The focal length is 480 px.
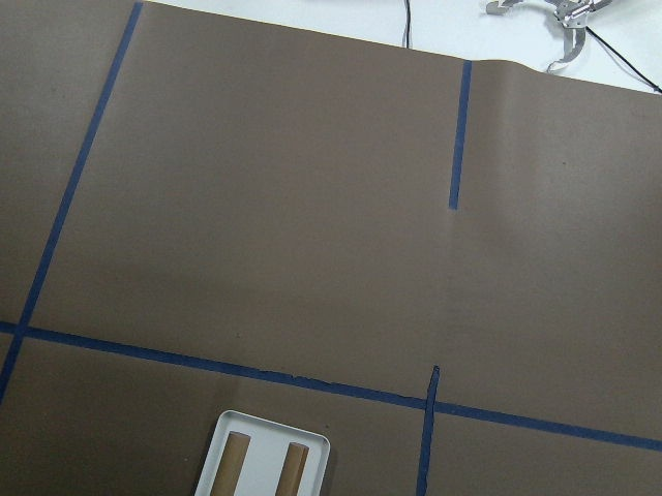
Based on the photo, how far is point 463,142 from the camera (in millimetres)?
544

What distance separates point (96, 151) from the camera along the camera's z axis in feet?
1.705

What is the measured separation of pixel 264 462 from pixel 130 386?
0.144m

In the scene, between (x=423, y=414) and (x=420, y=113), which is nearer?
(x=423, y=414)

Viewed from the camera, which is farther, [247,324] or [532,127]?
[532,127]

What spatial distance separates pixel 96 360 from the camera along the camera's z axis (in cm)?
46.0

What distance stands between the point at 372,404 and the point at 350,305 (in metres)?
0.098

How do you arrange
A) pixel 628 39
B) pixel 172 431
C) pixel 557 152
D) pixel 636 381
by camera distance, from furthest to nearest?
pixel 628 39
pixel 557 152
pixel 636 381
pixel 172 431

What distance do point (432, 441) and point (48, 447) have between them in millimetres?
355

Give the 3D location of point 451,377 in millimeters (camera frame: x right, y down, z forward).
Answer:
(118, 125, 472)

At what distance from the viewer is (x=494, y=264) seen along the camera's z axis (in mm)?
506

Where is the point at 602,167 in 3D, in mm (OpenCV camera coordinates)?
(307, -94, 544)

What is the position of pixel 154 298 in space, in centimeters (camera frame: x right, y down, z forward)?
(-17.6, 4.7, 48.0)

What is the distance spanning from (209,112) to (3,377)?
337 mm

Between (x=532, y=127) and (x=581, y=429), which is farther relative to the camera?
(x=532, y=127)

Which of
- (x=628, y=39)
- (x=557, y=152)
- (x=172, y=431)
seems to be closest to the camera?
(x=172, y=431)

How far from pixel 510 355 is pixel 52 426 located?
442 millimetres

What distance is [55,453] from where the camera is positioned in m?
0.436

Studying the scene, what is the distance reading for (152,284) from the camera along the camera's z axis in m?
0.483

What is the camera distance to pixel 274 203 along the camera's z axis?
0.514m

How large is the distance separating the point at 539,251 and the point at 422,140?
6.92 inches

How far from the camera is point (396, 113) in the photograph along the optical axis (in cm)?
55.0

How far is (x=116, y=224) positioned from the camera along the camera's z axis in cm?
49.8
